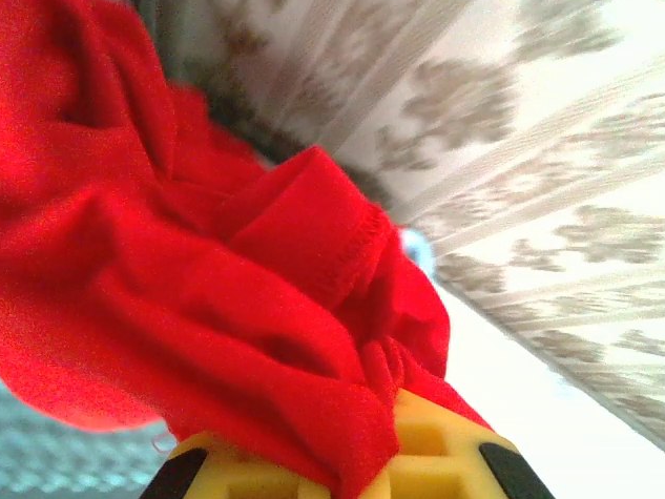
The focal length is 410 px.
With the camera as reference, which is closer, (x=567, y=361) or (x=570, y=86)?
(x=570, y=86)

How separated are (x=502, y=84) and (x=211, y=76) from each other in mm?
223

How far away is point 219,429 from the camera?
0.222 ft

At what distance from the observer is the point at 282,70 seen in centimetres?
28.9

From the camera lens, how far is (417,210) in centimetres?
35.2

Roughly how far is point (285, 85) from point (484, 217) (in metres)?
0.183

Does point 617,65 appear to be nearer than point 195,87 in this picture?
Yes

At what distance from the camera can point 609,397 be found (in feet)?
1.570

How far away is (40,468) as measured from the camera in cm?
24.6

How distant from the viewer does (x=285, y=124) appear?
0.336 meters

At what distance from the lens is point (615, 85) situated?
0.195 metres

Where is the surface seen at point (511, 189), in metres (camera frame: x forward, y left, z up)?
(0.282, -0.124, 0.042)

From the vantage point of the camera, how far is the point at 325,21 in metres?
0.240

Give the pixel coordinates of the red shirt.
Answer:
[184,260]

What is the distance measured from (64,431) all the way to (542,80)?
0.343 m

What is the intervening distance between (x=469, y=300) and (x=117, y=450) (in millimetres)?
335

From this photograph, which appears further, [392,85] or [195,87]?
[195,87]

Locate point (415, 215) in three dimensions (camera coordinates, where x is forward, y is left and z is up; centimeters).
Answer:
(36.0, -7.3, 3.0)
